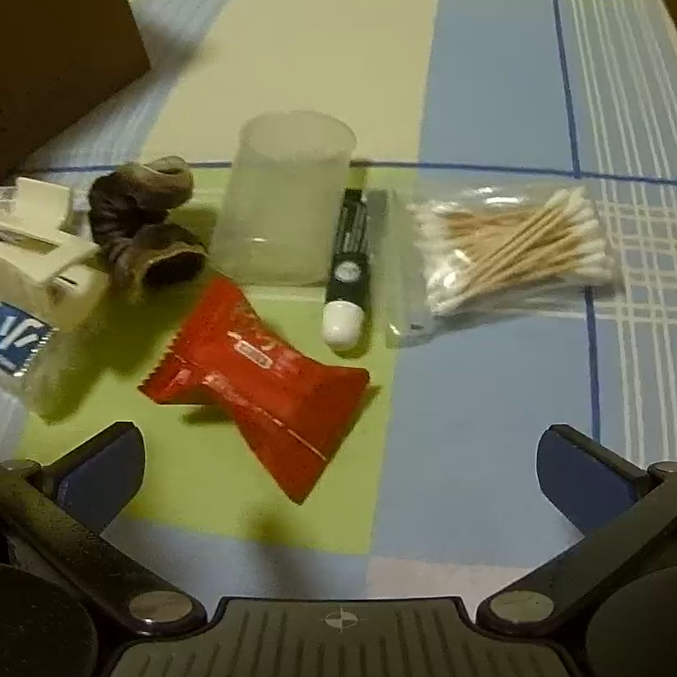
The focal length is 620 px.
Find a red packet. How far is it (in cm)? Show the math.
Pixel: (260, 371)
Endpoints: (175, 333), (341, 444)
Apparent size = sqrt((341 - 175)^2 + (444 - 333)^2) = 200 px
True size ≈ 7.1 cm
Distance from the camera = focal length * true size / apparent size = 620 * 7.1 / 200 = 22.0 cm
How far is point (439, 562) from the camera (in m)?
0.186
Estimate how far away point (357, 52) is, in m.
0.344
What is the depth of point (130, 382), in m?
0.241
